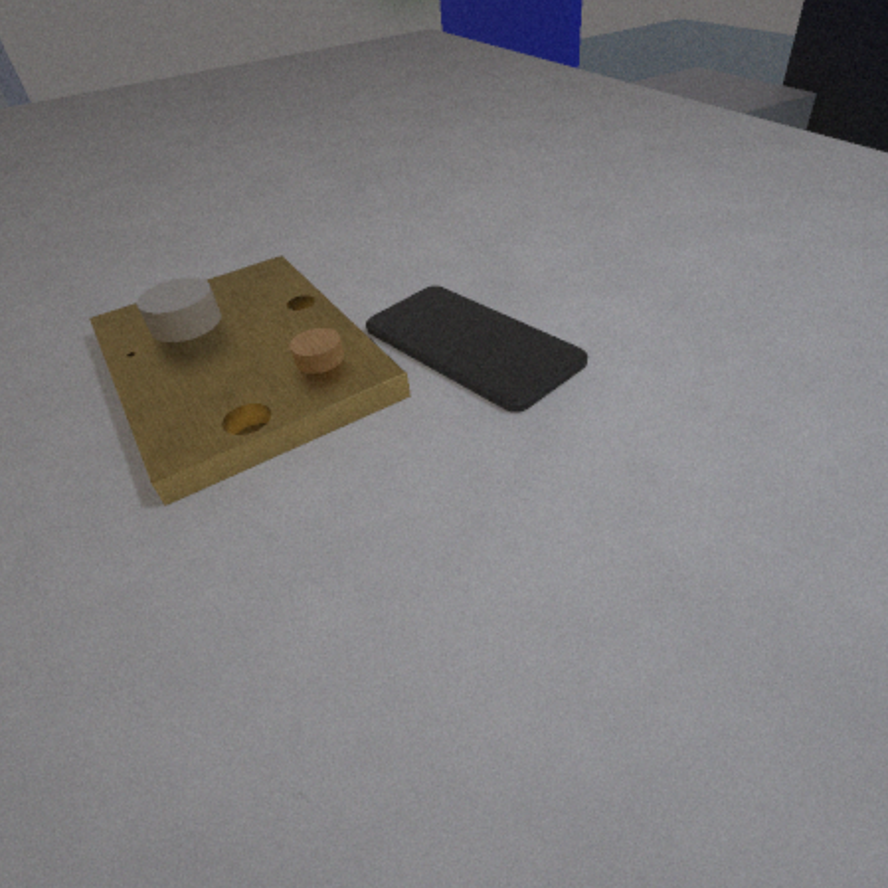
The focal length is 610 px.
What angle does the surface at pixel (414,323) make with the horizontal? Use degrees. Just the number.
0
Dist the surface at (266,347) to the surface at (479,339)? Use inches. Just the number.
5
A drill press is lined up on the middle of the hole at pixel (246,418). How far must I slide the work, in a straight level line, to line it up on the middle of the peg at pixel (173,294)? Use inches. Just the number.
5
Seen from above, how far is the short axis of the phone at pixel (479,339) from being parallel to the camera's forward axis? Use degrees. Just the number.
47
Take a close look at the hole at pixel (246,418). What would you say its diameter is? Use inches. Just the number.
1
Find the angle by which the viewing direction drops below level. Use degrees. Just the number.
42
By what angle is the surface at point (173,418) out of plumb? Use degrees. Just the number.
90
